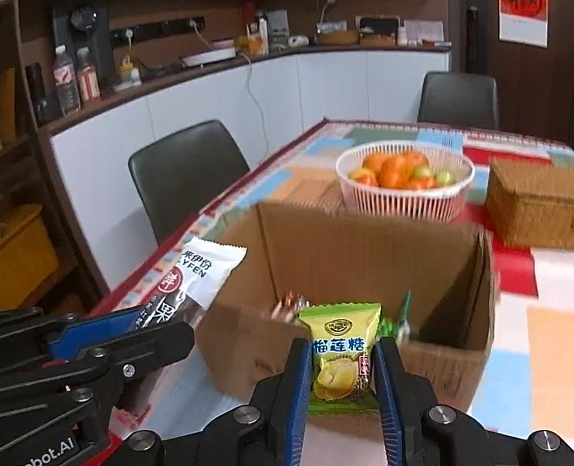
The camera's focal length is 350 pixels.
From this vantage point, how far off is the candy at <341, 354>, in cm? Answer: 10.4 cm, roughly.
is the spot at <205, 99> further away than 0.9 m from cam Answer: yep
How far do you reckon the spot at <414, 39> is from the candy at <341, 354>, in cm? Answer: About 215.4 cm, straight-line.
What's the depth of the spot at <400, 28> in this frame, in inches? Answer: Roughly 69.3 in from the viewpoint.
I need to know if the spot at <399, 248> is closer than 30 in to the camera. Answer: yep
